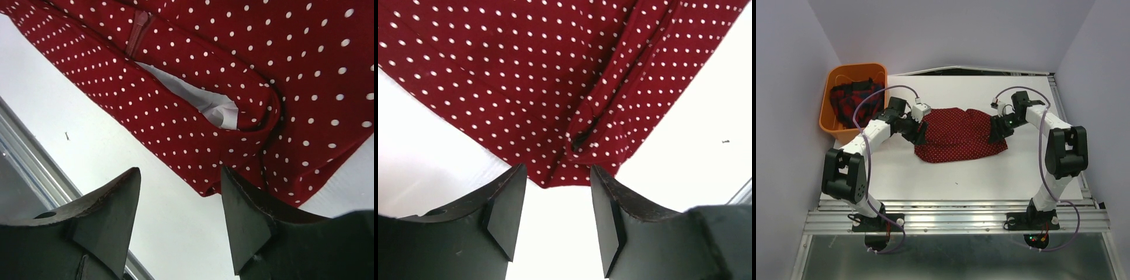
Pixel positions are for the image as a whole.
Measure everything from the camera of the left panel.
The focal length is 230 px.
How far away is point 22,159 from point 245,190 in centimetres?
46.7

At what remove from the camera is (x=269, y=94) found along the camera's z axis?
15.1cm

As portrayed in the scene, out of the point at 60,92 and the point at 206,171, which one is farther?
the point at 60,92

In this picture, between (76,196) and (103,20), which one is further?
(76,196)

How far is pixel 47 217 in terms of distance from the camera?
7.2 cm

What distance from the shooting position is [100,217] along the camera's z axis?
8.2 cm

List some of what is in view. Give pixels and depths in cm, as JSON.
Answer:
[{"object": "white label", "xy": [219, 111], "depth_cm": 17.3}, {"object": "zip", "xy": [140, 26], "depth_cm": 19.0}]

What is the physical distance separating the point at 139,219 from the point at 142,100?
173mm

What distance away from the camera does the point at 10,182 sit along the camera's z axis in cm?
48.8

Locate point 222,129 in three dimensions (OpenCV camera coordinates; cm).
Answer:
(2.5, -0.9, 16.7)

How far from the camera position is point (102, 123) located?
0.895 ft

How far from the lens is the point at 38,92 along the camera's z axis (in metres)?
0.32

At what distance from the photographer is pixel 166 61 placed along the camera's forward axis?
0.620 feet

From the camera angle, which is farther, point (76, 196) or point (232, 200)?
point (76, 196)

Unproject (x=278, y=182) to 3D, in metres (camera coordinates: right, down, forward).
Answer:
(0.063, 0.029, 0.161)

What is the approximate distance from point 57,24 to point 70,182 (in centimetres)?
25.6

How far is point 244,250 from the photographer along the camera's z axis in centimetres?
8.8

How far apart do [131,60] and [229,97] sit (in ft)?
0.30
